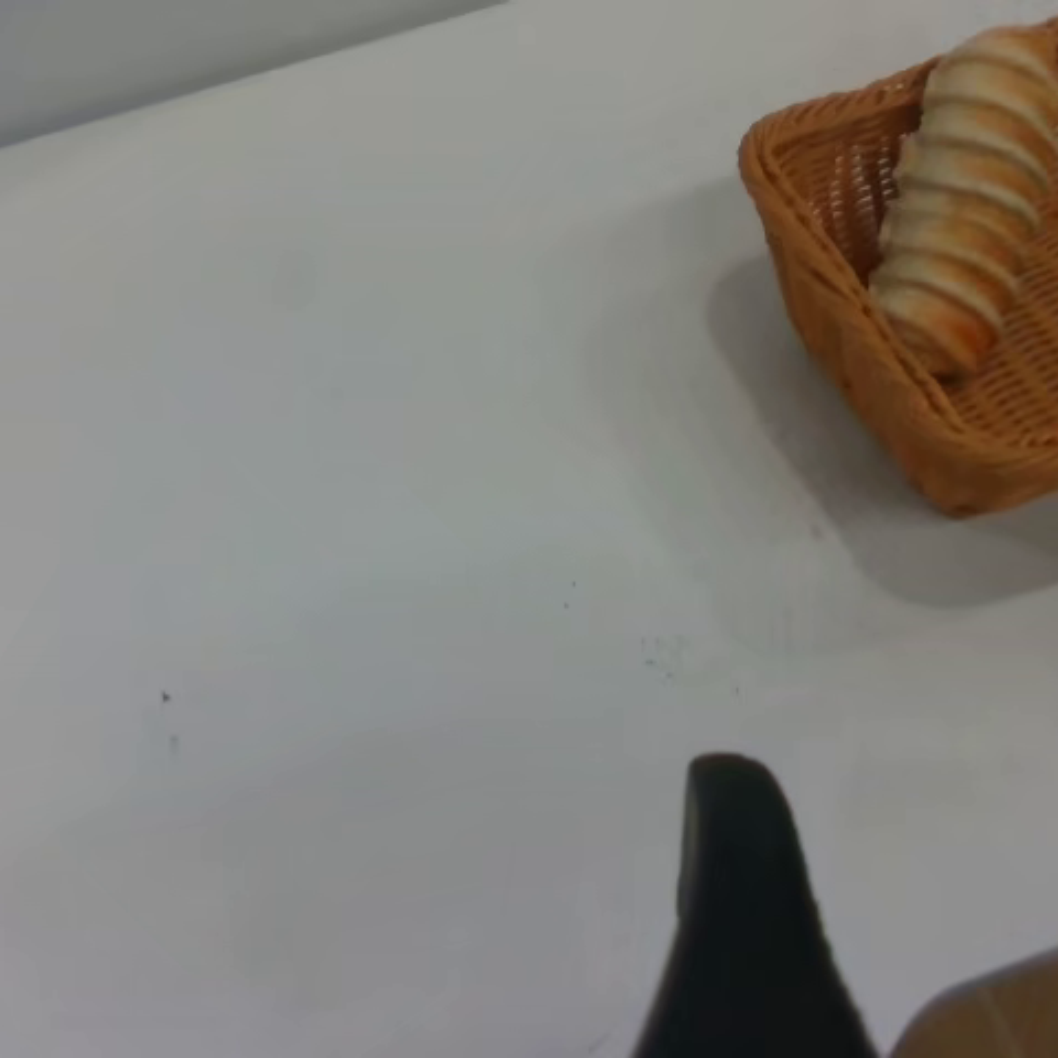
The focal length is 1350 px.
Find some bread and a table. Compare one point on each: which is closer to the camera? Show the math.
Bread: pixel (968, 197), depth ≈ 54.3 cm
Table: pixel (1045, 957), depth ≈ 45.9 cm
Comparison: 45.9 < 54.3
Answer: table
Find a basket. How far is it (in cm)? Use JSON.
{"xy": [814, 285], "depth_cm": 51.2}
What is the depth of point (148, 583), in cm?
57.2
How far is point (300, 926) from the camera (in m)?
0.485
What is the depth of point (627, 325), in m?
0.629
